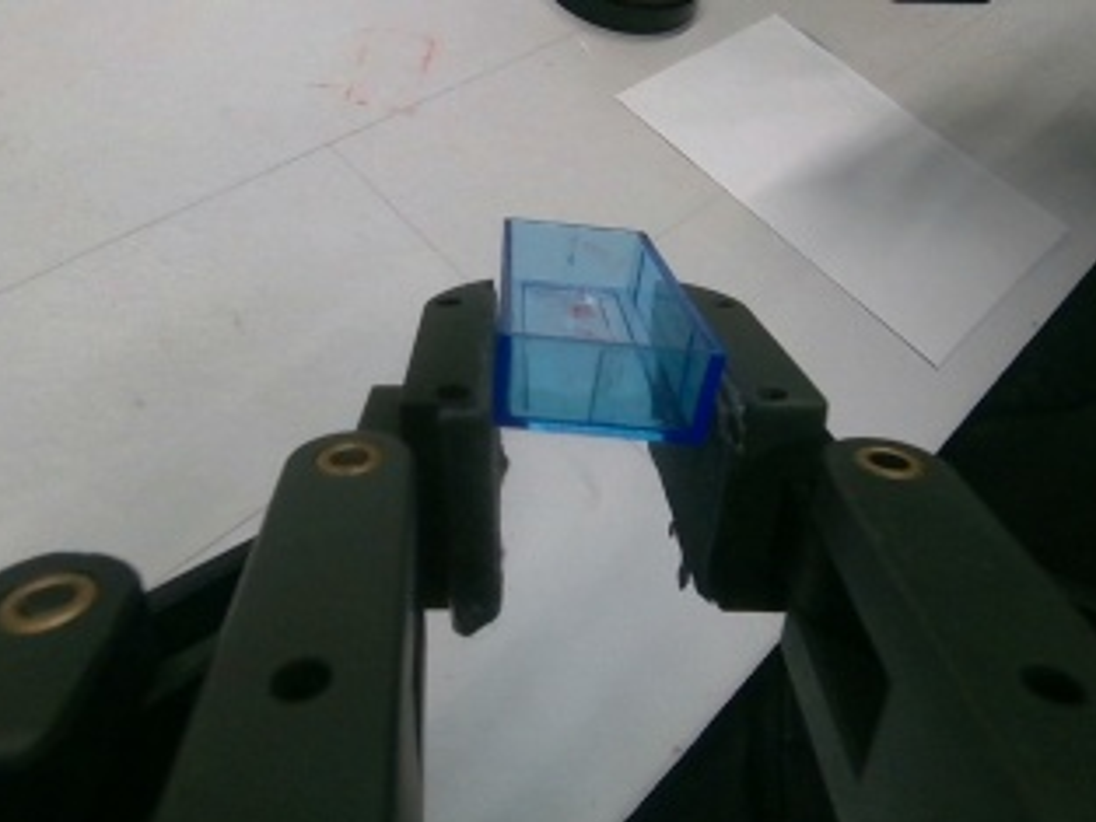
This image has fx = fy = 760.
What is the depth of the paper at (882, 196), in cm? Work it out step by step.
True size ≈ 14.7 cm
Edges: (707, 49), (1001, 297)
Size in pixels = sqrt((1001 - 707)^2 + (297 - 49)^2) = 385 px
Depth = focal length * true size / size in pixels = 760 * 14.7 / 385 = 29.0 cm
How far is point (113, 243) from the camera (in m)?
0.211
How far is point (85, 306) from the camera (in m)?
0.199
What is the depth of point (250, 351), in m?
0.202
